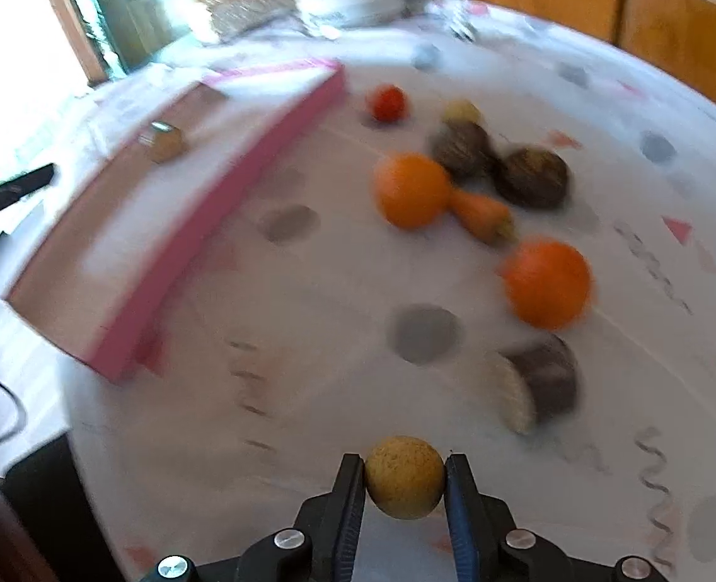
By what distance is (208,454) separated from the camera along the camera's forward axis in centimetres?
14.8

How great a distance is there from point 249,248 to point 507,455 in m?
0.168

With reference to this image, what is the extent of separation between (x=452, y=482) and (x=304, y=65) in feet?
1.131

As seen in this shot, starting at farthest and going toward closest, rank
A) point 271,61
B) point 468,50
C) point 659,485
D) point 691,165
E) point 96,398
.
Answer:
point 271,61 > point 468,50 > point 691,165 > point 96,398 > point 659,485

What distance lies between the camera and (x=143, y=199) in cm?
27.6

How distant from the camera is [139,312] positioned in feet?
0.594

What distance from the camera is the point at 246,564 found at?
0.062 metres

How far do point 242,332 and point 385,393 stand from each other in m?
0.076

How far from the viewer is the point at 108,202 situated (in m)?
0.295

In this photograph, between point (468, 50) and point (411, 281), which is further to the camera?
point (468, 50)

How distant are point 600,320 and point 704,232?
0.127 meters

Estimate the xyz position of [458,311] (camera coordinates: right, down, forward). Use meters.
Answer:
(0.045, 0.009, 0.169)

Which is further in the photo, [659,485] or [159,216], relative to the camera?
[159,216]

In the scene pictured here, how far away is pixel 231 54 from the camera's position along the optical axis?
0.505 meters

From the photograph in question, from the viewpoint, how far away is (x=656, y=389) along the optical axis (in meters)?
0.131

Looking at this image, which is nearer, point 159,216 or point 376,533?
point 376,533

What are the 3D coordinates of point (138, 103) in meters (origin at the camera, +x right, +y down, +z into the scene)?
(-0.355, -0.316, 0.501)

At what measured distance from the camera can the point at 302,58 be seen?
0.387 meters

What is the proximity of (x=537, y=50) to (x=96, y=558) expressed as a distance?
55.3cm

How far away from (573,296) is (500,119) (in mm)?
181

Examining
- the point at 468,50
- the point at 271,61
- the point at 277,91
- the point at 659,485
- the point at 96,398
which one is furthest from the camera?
the point at 271,61

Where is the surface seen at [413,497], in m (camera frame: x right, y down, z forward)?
(0.015, 0.057, 0.096)

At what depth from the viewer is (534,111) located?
0.262 metres
